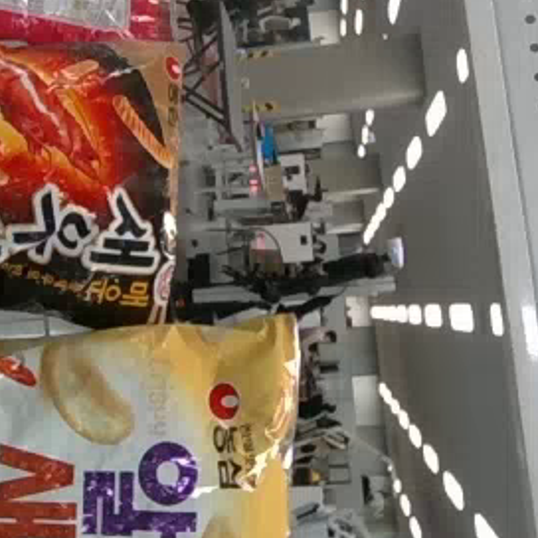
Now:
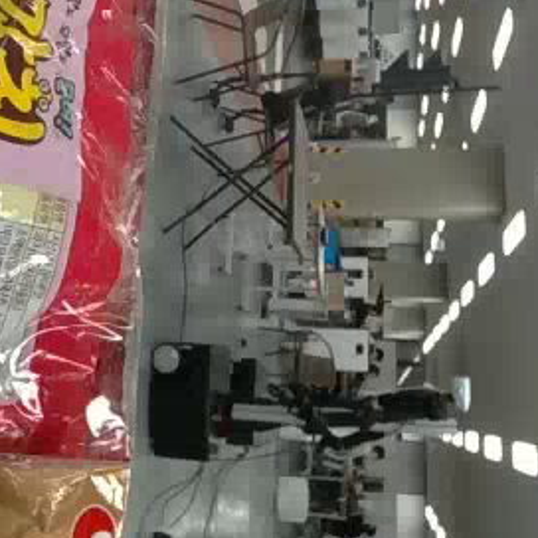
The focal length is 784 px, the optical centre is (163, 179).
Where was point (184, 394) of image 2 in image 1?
hidden
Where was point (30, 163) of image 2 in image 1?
out of view
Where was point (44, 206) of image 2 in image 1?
out of view
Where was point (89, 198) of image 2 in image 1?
out of view
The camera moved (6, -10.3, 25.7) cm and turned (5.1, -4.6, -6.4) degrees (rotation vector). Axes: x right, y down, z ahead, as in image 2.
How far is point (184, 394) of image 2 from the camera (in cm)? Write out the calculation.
Same point in image 1: hidden, so can't triangulate
Depth by eye ≈ 381.2 cm
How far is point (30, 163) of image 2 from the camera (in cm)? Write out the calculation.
Same point in image 1: out of view, so can't triangulate
Depth by eye ≈ 19.8 cm
